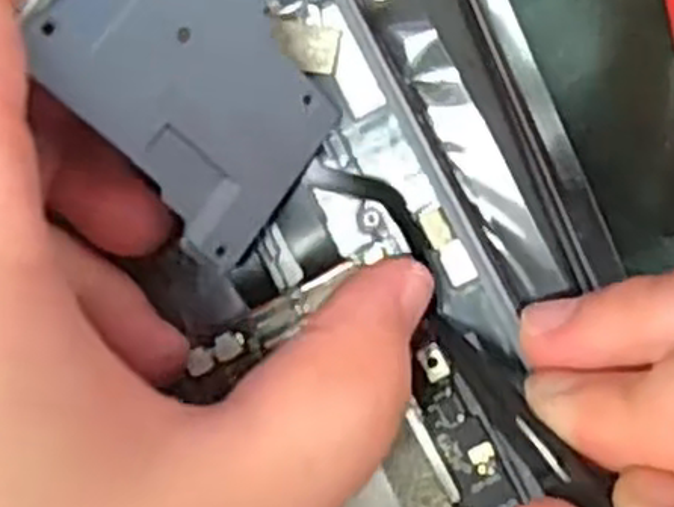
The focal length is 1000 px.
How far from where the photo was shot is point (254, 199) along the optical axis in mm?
155

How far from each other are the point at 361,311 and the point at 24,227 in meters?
0.051

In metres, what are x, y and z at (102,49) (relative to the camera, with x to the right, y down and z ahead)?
(-0.031, -0.027, 0.132)

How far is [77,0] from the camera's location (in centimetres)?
12.8

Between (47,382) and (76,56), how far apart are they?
0.147 ft

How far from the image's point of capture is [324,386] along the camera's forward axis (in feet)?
0.439

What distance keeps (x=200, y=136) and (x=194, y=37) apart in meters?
0.015

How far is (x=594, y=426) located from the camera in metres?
0.132

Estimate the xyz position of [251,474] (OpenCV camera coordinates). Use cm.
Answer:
(-1.0, 2.6, 12.3)

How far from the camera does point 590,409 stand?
0.134 metres

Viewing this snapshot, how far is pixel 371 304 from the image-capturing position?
0.473ft

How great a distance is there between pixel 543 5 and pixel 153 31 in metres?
0.100

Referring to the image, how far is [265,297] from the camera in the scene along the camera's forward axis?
16.4 centimetres

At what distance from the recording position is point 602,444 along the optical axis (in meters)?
0.131

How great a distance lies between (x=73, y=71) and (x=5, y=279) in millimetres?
37

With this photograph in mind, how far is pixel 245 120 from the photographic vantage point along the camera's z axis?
15.0 centimetres

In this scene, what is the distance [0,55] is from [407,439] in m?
0.085

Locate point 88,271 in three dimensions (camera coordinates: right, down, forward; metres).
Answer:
(-0.037, 0.002, 0.157)
